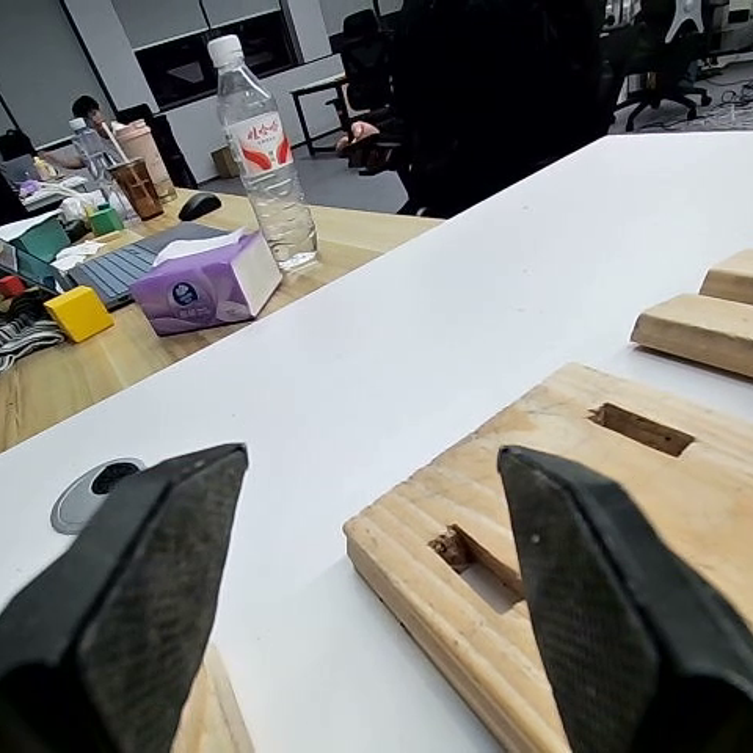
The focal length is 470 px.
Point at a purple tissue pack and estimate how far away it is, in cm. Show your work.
Location: (217, 286)
Opposite edges: (143, 310), (277, 267)
Size in the image = sqrt((277 - 143)^2 + (310 - 267)^2) = 141 px
Real size: about 14.2 cm
Distance from the camera = focal length * real size / size in the image = 470 * 14.2 / 141 = 47.3 cm
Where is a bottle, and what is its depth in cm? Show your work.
Location: (248, 113)
Opposite edges: (237, 159), (287, 142)
Size in the image = sqrt((287 - 237)^2 + (159 - 142)^2) = 53 px
Real size: about 5.6 cm
Distance from the camera = focal length * real size / size in the image = 470 * 5.6 / 53 = 49.7 cm
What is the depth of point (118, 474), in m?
0.295
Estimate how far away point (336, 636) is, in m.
0.180
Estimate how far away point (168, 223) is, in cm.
95.8
